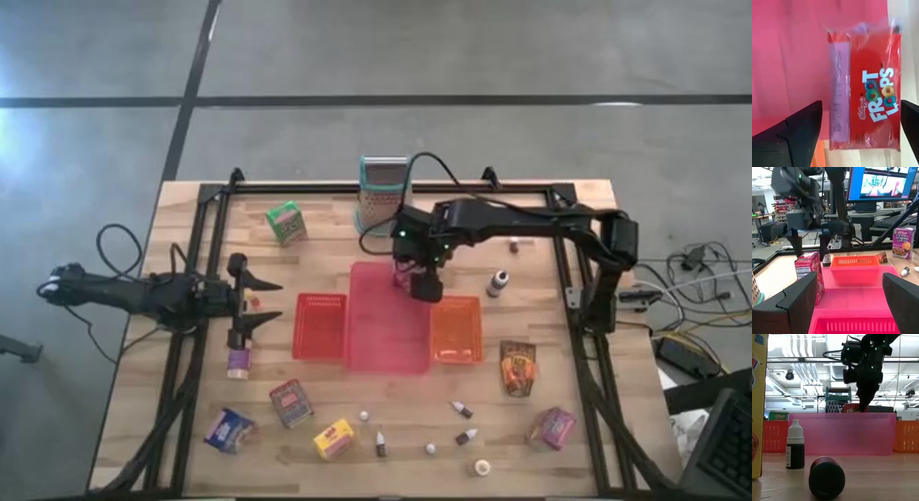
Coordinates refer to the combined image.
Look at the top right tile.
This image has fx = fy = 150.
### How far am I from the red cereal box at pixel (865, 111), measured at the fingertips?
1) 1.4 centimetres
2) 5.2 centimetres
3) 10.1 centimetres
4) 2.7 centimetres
4)

